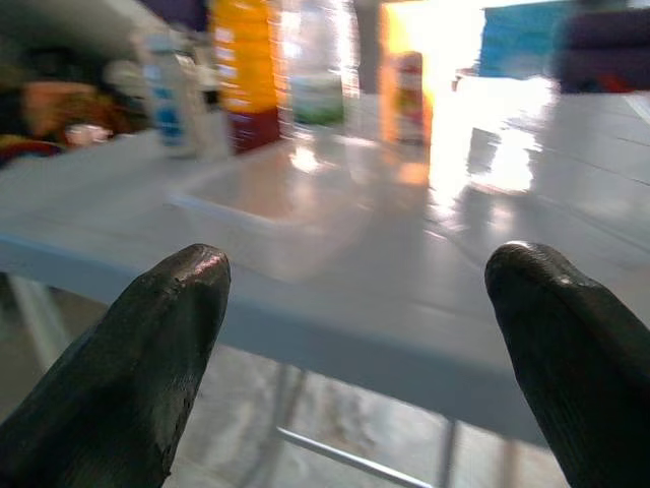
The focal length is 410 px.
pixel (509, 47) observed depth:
30.3 centimetres
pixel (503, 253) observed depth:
9.5 centimetres
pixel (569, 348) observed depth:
7.0 centimetres
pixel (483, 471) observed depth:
87.1 centimetres
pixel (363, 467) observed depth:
88.9 centimetres
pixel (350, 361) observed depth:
19.6 centimetres
